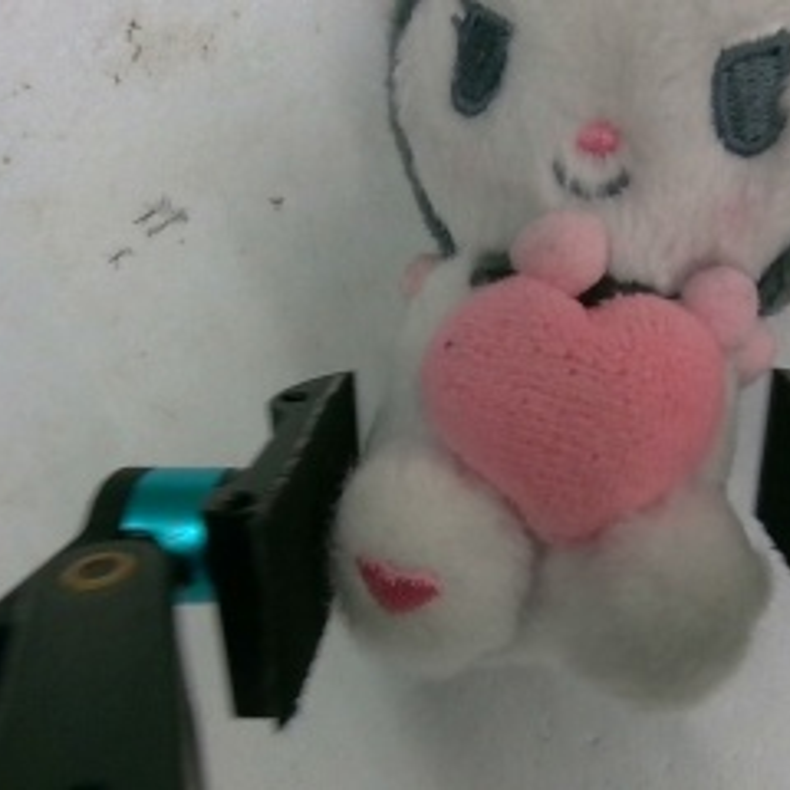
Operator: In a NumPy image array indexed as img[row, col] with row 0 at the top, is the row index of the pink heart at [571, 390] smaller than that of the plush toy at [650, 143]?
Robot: no
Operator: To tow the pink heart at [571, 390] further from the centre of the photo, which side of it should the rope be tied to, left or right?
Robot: right
